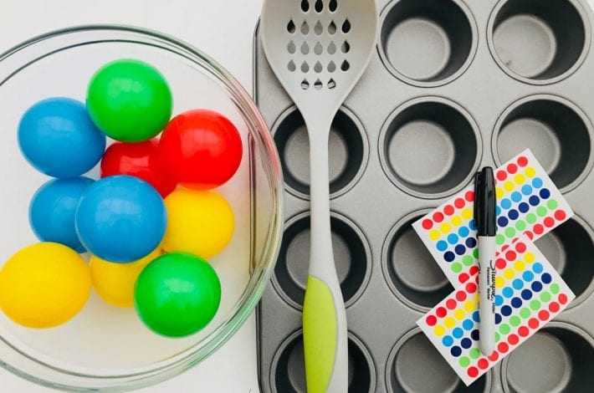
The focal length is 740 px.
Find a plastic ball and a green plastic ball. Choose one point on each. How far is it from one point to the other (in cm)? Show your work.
Plastic ball: at (120, 219), depth ≈ 48.5 cm
Green plastic ball: at (177, 294), depth ≈ 49.6 cm
Difference across the image ≈ 6.2 cm
Depth difference = 49.6 − 48.5 = 1.1 cm
Straight-line distance = √(difference across the image² + depth difference²) = √(6.2² + 1.1²) = 6.3 cm
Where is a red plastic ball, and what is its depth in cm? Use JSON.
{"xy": [201, 149], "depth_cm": 51.5}
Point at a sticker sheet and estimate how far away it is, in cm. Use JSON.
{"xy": [513, 216], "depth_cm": 60.2}
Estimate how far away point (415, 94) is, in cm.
59.2
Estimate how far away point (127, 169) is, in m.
0.536
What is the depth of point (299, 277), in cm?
60.9
